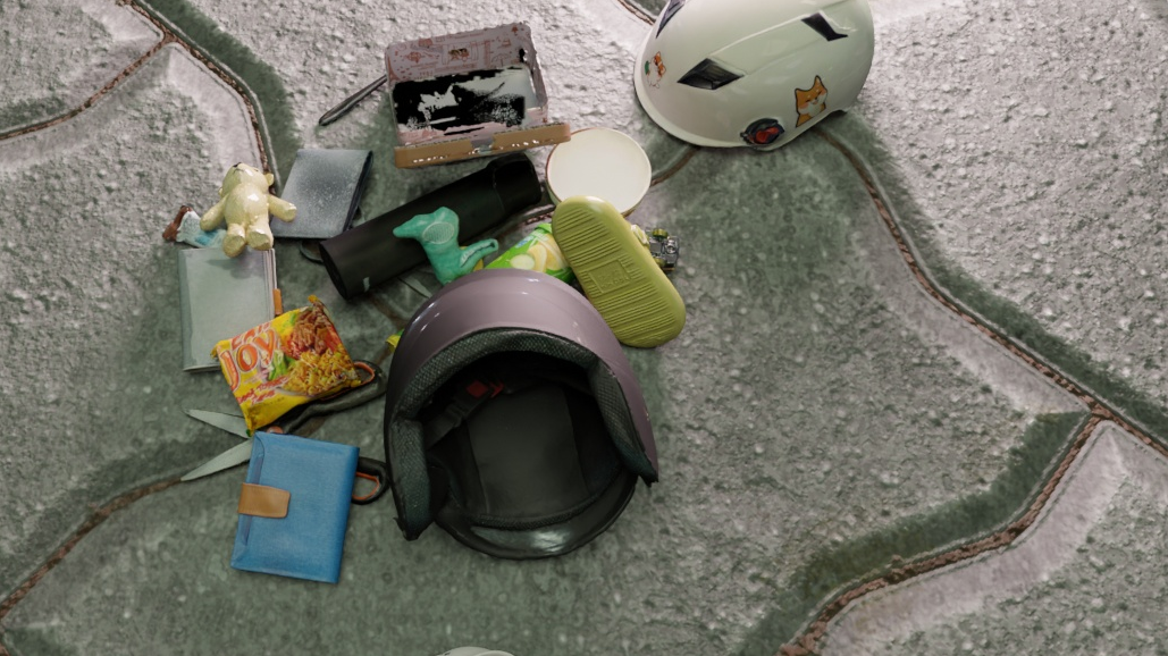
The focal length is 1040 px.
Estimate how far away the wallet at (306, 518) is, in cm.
100.2
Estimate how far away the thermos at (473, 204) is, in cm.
111.0
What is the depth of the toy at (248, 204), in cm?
111.4
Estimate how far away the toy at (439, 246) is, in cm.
107.3
